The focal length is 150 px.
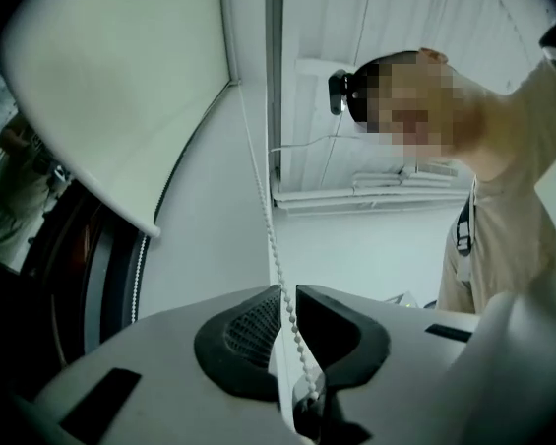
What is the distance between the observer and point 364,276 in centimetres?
170.9

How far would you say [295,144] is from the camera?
149.0cm

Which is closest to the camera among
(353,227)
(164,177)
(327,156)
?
(164,177)

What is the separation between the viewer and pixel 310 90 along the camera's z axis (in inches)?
38.48

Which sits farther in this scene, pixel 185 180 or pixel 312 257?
pixel 312 257

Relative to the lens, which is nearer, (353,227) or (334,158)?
(334,158)

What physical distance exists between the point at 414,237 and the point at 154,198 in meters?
3.043

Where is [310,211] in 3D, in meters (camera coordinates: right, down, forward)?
(0.451, -0.157, 2.037)

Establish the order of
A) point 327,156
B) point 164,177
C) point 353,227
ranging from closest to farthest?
point 164,177, point 327,156, point 353,227

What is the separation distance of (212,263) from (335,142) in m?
1.723

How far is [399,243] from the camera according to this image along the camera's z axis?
1.891 m

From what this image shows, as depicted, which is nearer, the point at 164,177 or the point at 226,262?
the point at 226,262

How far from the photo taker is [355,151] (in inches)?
61.11

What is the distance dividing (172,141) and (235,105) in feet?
1.138

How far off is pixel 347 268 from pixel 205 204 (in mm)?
1910

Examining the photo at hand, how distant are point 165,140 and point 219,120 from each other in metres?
0.237

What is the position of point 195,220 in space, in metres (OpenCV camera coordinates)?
(-0.155, -0.003, 0.263)

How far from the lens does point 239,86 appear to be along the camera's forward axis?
25.53 inches

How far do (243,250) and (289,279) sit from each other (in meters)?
1.587

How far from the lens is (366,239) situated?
1933 millimetres

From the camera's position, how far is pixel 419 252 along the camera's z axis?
1807 millimetres

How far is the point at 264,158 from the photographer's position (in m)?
0.332

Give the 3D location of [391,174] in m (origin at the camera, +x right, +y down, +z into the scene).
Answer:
(1.738, -0.725, 1.863)
